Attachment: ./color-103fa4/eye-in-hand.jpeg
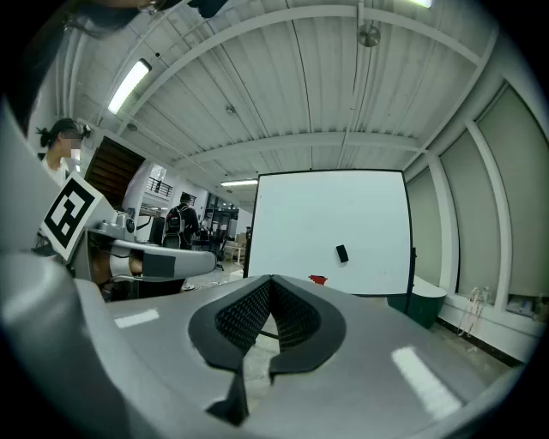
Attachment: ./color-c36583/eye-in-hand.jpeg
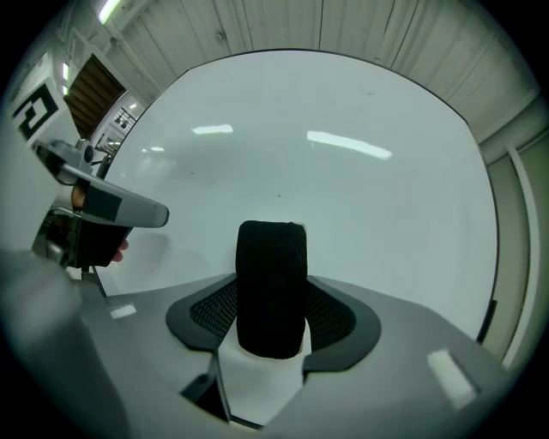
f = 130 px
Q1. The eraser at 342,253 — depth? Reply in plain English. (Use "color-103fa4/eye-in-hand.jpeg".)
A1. The range from the camera to the eraser at 342,253 is 68.0 cm.

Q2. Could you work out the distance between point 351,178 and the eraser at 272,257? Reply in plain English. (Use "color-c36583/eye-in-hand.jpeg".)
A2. The 3D distance between point 351,178 and the eraser at 272,257 comes to 12.6 cm.

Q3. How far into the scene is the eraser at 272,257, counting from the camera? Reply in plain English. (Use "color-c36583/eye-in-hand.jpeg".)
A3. From the lens, the eraser at 272,257 is about 8.6 cm away.

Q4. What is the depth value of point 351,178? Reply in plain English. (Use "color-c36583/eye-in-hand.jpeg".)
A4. From where the picture was taken, point 351,178 is about 13.5 cm away.

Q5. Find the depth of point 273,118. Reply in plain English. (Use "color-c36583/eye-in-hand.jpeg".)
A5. Along the camera's viewing axis, point 273,118 is 16.3 cm out.

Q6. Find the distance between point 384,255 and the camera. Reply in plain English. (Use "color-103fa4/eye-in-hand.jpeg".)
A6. Point 384,255 lies at roughly 59.8 cm from the camera.

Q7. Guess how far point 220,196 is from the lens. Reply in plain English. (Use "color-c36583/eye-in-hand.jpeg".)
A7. Measured from the camera, point 220,196 is 13.9 cm away.

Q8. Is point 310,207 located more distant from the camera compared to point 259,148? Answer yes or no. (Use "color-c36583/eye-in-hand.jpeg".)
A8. no

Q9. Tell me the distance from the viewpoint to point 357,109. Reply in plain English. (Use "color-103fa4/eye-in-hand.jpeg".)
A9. The camera depth at point 357,109 is 109.7 cm.

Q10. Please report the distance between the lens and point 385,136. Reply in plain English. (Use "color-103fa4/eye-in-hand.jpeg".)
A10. The camera depth at point 385,136 is 128.9 cm.

